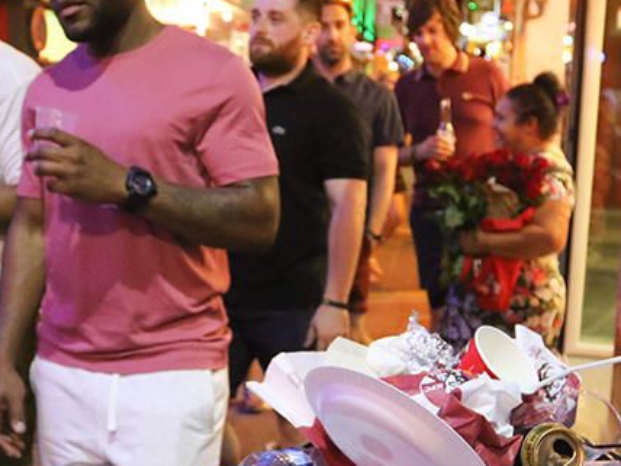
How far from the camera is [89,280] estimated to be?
2600mm

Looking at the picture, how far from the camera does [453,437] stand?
1642 millimetres

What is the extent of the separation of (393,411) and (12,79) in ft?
6.26

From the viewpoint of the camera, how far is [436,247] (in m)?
6.37

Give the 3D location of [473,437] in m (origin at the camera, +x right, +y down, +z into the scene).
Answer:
(0.27, 0.34, 1.75)

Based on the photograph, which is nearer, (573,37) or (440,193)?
(440,193)

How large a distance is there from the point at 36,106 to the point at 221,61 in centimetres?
50

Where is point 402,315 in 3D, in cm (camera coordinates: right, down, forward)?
(82, 75, 952)

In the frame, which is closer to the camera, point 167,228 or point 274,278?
point 167,228

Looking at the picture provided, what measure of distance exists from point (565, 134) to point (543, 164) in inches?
153

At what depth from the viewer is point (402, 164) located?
7.00 metres

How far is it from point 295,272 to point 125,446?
1.70m

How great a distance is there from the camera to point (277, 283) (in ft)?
13.7

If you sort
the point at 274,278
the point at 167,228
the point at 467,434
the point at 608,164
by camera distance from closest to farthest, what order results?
the point at 467,434 → the point at 167,228 → the point at 274,278 → the point at 608,164

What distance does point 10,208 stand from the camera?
3.01 m

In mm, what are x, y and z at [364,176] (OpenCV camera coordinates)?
(212, -222, 4268)

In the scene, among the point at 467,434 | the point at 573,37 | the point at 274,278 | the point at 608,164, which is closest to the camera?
the point at 467,434

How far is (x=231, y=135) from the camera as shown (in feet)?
8.45

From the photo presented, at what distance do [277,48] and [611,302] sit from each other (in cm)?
407

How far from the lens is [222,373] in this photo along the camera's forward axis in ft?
9.10

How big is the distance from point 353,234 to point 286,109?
556mm

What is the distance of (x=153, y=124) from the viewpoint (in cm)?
253

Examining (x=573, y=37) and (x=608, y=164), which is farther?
(x=573, y=37)
